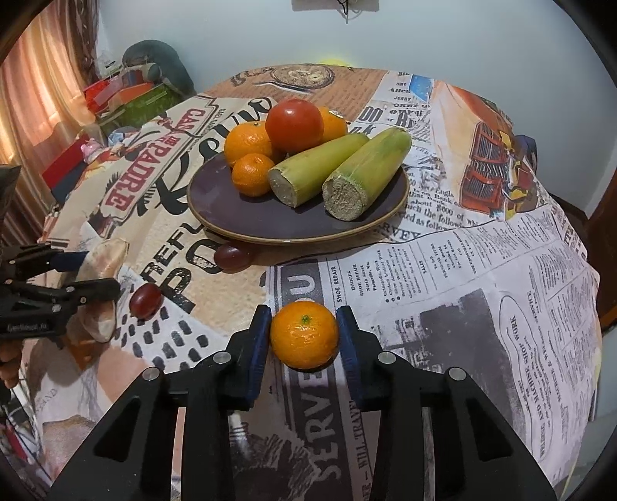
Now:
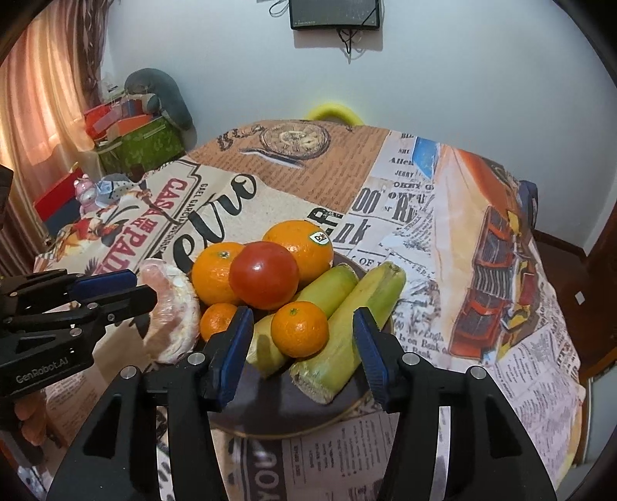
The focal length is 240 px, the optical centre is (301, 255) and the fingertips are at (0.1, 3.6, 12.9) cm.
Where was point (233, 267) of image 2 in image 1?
[268, 117]
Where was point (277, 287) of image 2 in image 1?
[307, 128]
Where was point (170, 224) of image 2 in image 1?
[193, 138]
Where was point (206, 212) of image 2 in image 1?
[228, 122]
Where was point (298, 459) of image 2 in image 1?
[337, 281]
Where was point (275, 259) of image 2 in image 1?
[305, 110]
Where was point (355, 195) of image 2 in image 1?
[360, 111]
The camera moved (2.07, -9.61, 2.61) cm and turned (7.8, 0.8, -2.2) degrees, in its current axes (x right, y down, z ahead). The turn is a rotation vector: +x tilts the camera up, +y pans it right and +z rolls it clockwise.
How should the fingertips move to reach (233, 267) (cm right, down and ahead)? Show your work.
Match in image 1: (268, 117)
Lens distortion: too large to triangulate
Depth ≈ 15.5 cm
Right of the camera ≈ -4.6 cm
Down from the camera ≈ 0.8 cm
Offset = (right, down, depth) - fingertips = (-4.6, 0.8, 15.5) - (0.1, 3.6, 12.9) = (-4.7, -2.8, 2.6) cm
Would closing now pinch that exact spot? no
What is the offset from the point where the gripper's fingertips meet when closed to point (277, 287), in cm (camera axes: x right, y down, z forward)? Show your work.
Match in image 1: (307, 128)
Lens distortion: too large to triangulate
Depth ≈ 15.0 cm
Right of the camera = (x - centre x) * depth / focal length = (277 - 301) * 15.0 / 240 = -1.5 cm
Down from the camera = (y - centre y) * depth / focal length = (287 - 255) * 15.0 / 240 = 2.0 cm
Offset = (right, down, depth) - fingertips = (-1.5, 2.0, 15.0) - (0.1, 3.6, 12.9) = (-1.6, -1.6, 2.1) cm
Would closing now pinch that exact spot? no
